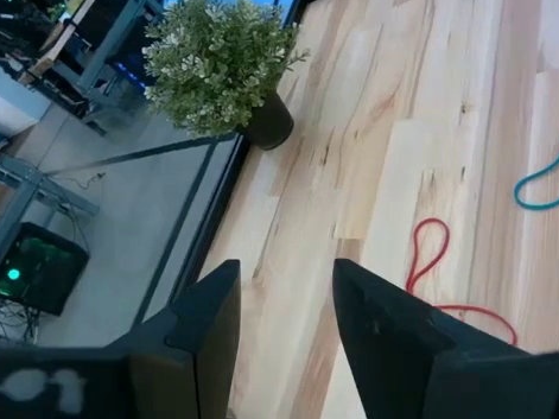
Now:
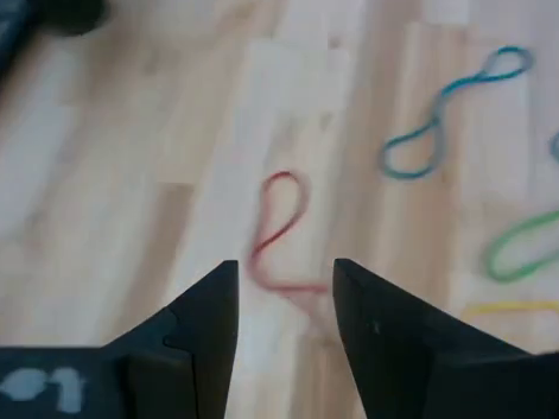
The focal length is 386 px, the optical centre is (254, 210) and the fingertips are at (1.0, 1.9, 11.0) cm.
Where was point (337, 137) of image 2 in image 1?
[471, 185]
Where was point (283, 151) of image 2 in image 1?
[427, 203]
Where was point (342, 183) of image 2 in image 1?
[480, 221]
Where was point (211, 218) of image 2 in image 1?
[375, 261]
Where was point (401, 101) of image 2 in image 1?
[530, 145]
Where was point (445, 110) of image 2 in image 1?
out of view
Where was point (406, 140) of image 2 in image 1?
[538, 176]
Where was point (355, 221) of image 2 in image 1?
[494, 251]
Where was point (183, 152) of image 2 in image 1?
[351, 215]
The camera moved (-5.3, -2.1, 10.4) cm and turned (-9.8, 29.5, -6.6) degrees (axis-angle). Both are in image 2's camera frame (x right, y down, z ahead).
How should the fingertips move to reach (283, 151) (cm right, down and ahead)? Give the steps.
Match in image 1: (427, 203)
Lens distortion: small
Without the rotation = (427, 203) rotated by (9.8, -29.5, 6.6) degrees = (222, 146)
Disparity in x = 222 - 283 = -61 px
Pixels from centre = 222 - 254 = -32 px
Depth = (focal length * move right - pixels from centre * move ahead) / disparity = (386 * (-5.3) - (-32) * 10.4) / (-61) = (-2045.8 - (-332.8)) / (-61) = -1713 / (-61) = 28.1 cm
Right of the camera = (x - centre x) * depth / focal length = (283 - 254) * 28.1 / 386 = 2.1 cm
Down from the camera = (y - centre y) * depth / focal length = (151 - 210) * 28.1 / 386 = -4.3 cm
Offset = (right, down, depth) - fingertips = (2.1, -4.3, 28.1) - (1.0, 1.9, 11.0) = (1.1, -6.2, 17.1) cm
Between the fingers? no
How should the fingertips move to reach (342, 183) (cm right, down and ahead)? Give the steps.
Match in image 1: (480, 221)
Lens distortion: small
Without the rotation = (480, 221) rotated by (9.8, -29.5, 6.6) degrees = (262, 168)
Disparity in x = 262 - 342 = -80 px
Pixels from centre = 262 - 254 = 8 px
Depth = (focal length * move right - pixels from centre * move ahead) / disparity = (386 * (-5.3) - 8 * 10.4) / (-80) = (-2045.8 - 83.2) / (-80) = -2129 / (-80) = 26.6 cm
Right of the camera = (x - centre x) * depth / focal length = (342 - 254) * 26.6 / 386 = 6.1 cm
Down from the camera = (y - centre y) * depth / focal length = (183 - 210) * 26.6 / 386 = -1.9 cm
Offset = (right, down, depth) - fingertips = (6.1, -1.9, 26.6) - (1.0, 1.9, 11.0) = (5.1, -3.8, 15.6) cm
Between the fingers? no
